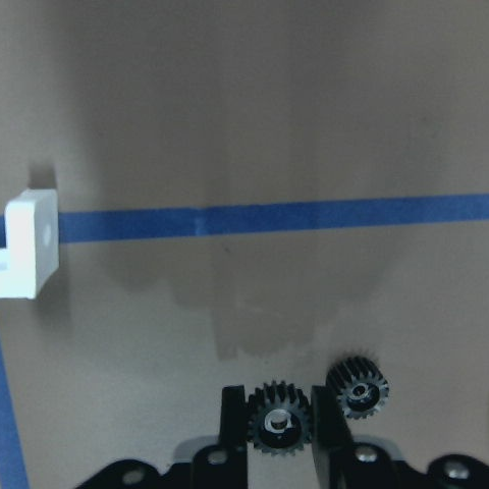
[INFO] alignment offset from the gripper's centerline to the bearing gear near [280, 418]: Right by 1 millimetre and down by 2 millimetres
